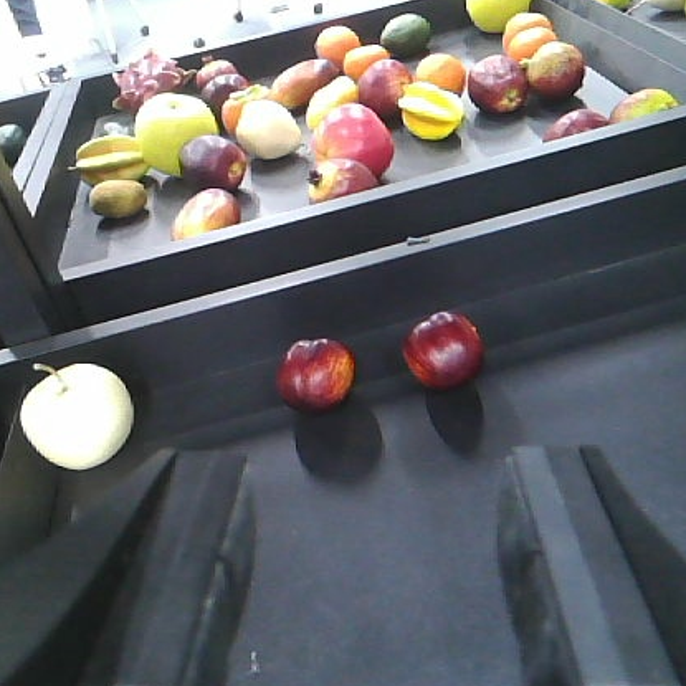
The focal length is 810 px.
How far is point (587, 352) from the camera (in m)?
0.68
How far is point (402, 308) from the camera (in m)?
0.76
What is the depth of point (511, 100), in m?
1.09
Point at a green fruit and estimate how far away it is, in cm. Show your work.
Position in the image: (407, 32)
Edge pixels: (381, 35), (430, 35)
Apparent size = 430 - 381 = 49 px
Actual size: about 8.4 cm
Distance = focal length * actual size / apparent size = 810 * 8.4 / 49 = 138.9 cm
